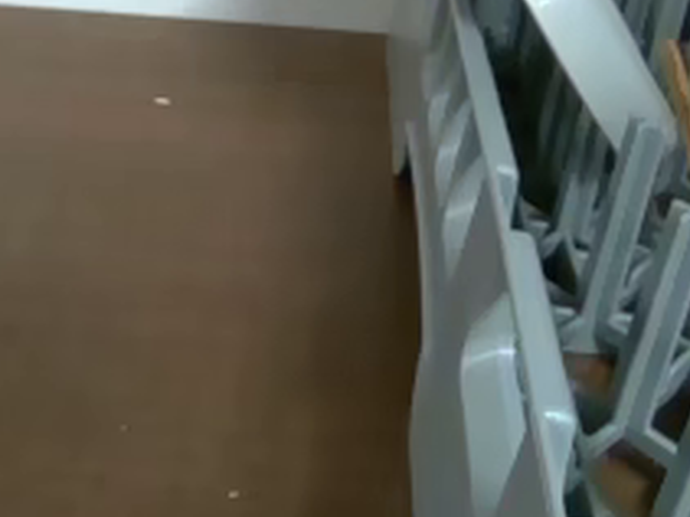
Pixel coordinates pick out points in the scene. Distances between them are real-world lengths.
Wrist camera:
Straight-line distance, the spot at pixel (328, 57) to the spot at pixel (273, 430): 29 centimetres.
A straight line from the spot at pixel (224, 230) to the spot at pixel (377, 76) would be 17 centimetres long.
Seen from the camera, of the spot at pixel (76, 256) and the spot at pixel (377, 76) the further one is the spot at pixel (377, 76).
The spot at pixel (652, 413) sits 34 centimetres from the camera.
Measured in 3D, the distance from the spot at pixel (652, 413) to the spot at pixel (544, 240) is 10 centimetres.
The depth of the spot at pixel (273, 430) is 35 centimetres.
